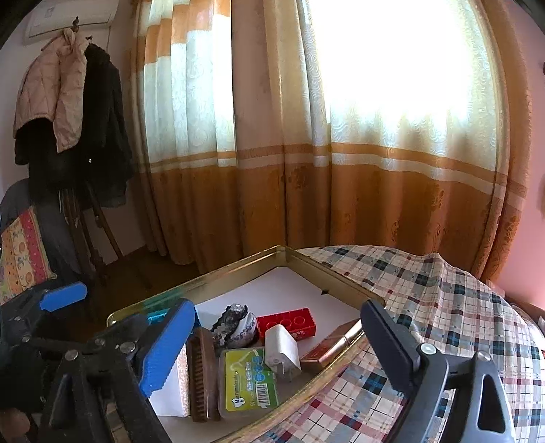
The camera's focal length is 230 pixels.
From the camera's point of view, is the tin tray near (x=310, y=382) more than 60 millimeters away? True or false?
True.

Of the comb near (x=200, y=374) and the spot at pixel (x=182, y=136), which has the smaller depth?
The comb near (x=200, y=374).

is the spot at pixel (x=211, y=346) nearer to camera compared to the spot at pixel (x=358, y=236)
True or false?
True.

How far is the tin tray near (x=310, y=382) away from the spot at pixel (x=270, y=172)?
666 millimeters.

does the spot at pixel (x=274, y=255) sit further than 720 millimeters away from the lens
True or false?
False.

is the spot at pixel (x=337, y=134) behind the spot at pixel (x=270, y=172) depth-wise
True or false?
False.

